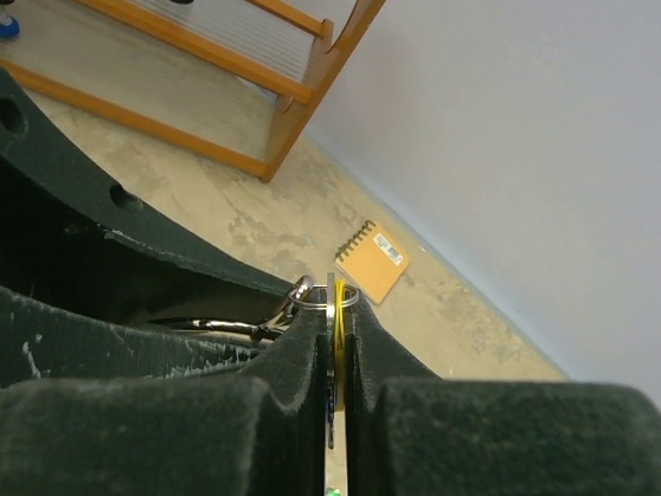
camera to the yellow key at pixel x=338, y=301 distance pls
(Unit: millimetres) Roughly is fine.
128 millimetres
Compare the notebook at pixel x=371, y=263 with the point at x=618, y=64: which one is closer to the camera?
the point at x=618, y=64
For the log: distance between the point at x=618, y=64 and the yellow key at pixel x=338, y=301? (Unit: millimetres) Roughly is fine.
508 millimetres
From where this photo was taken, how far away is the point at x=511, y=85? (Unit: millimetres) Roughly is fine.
546 millimetres
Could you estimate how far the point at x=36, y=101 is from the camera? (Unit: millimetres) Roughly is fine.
518 millimetres
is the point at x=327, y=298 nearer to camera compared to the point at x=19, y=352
no
